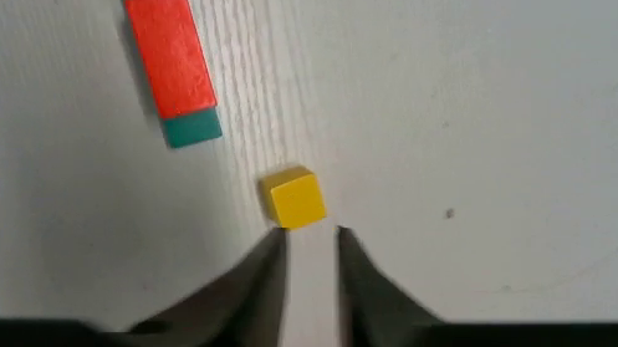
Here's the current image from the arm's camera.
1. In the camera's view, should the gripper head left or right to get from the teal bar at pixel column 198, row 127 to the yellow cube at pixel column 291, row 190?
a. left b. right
b. right
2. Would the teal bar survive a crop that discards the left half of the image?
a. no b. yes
a. no
